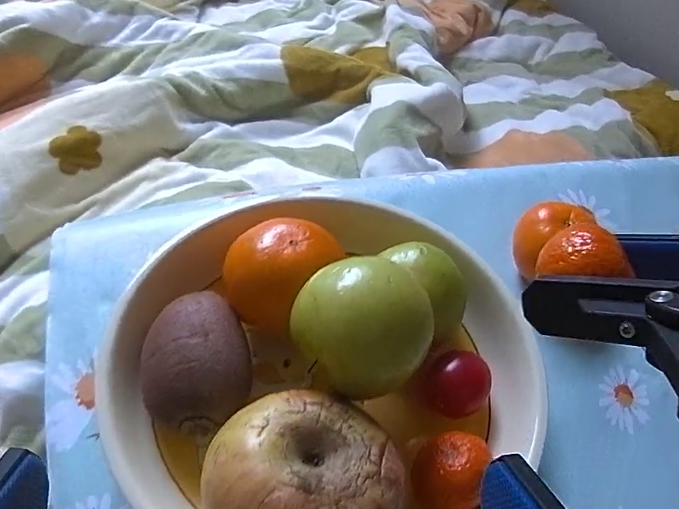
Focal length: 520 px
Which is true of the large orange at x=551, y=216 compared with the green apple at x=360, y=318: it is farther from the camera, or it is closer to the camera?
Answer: farther
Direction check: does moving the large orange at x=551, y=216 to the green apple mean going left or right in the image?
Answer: left
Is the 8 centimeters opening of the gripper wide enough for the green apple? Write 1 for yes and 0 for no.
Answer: 1
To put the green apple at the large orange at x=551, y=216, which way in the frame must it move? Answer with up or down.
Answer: up
